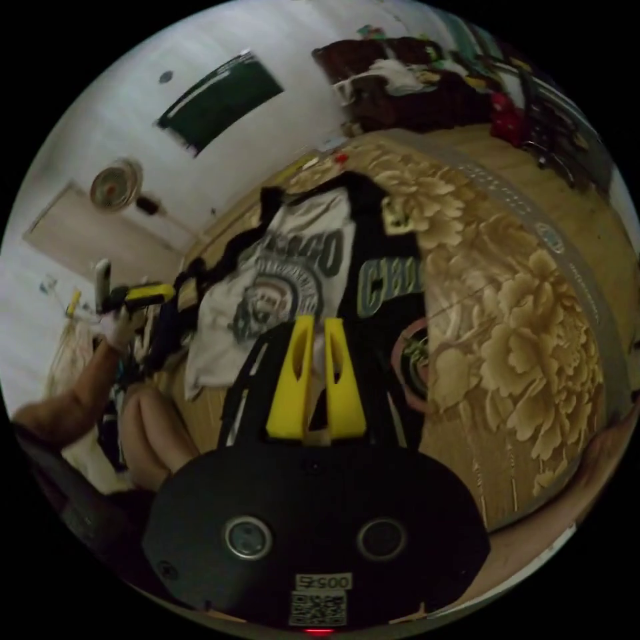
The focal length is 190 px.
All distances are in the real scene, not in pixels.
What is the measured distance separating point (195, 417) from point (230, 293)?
13.78 inches

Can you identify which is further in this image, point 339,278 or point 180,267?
point 180,267

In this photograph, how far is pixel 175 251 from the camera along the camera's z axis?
83.37 inches

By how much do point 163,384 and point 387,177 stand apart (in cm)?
98.8

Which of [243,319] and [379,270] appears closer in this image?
[379,270]

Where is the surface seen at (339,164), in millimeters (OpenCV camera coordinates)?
(59, -493, 452)

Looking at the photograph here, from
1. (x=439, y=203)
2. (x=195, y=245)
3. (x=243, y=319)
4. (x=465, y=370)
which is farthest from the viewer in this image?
(x=195, y=245)

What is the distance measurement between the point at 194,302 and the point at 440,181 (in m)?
0.703

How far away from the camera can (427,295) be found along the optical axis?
0.812ft

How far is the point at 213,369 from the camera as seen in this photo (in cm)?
40.3

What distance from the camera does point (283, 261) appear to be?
393mm

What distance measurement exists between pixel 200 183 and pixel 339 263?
245.4 centimetres

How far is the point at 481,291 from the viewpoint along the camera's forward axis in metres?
0.210

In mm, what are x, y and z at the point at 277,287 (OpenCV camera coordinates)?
(-91, -76, 378)

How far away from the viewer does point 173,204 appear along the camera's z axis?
1606mm

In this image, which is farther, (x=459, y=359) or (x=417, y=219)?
(x=417, y=219)

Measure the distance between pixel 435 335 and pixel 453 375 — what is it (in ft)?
0.193

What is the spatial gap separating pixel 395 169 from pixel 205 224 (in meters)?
2.619

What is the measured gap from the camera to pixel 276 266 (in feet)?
1.306

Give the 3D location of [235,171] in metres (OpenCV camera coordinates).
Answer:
(-0.982, -1.756, 1.596)

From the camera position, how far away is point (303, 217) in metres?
0.411

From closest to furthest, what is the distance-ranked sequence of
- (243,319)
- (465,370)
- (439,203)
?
(465,370), (439,203), (243,319)

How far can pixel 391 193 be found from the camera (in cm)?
33.2
